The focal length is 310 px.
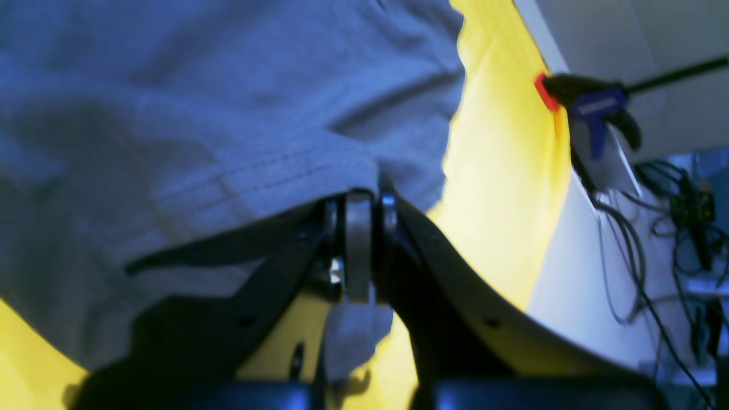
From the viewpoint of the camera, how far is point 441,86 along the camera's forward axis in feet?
1.042

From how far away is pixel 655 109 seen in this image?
0.483 meters

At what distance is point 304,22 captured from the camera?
0.771 feet

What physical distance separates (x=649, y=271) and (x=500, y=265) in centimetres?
56.8

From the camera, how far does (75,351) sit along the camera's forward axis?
0.131 metres

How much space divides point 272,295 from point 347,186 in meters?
0.048

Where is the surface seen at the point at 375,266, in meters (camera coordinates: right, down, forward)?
(0.003, 0.019, 0.100)

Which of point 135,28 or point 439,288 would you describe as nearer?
point 439,288

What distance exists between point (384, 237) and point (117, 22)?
7.64 inches

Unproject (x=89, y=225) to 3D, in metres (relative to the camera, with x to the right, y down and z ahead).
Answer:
(-0.117, 0.008, 0.131)

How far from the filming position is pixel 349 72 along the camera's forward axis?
23.8cm

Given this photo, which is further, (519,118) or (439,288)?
(519,118)

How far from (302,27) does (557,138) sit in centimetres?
43.0

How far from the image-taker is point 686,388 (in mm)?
714

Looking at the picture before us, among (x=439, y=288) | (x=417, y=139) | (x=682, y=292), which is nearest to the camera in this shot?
(x=439, y=288)

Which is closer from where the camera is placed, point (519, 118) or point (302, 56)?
point (302, 56)

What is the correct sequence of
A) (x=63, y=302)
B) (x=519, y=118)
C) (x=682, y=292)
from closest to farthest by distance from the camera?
(x=63, y=302)
(x=519, y=118)
(x=682, y=292)

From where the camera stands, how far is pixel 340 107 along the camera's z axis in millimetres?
222

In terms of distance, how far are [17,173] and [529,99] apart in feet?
1.690

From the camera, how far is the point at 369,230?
9.5 centimetres

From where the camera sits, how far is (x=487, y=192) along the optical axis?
35.9 cm

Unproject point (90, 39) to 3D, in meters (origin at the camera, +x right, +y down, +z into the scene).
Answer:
(-0.139, -0.084, 0.156)

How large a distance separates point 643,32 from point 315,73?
0.535 m
